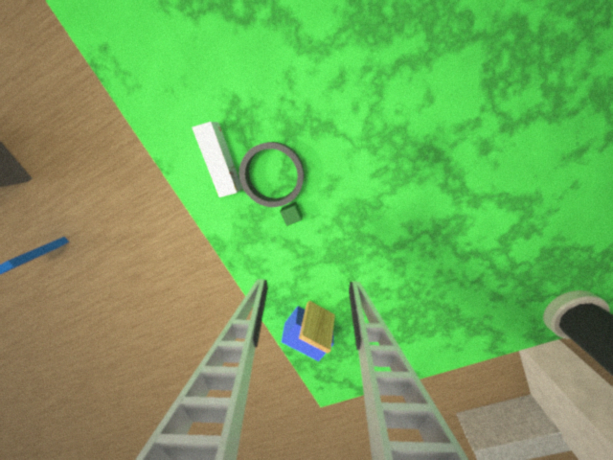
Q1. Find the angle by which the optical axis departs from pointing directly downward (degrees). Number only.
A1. 22

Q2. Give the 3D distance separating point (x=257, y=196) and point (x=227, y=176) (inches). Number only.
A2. 2.0

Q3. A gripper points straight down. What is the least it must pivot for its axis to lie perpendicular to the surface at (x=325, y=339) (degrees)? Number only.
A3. 75

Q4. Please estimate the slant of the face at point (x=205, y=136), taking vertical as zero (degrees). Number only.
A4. 90

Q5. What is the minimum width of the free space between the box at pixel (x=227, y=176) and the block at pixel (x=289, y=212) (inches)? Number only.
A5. 2.7

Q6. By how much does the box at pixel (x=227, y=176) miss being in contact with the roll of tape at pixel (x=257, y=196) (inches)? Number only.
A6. 0.3

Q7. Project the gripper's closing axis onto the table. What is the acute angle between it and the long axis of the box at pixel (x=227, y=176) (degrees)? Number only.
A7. 74

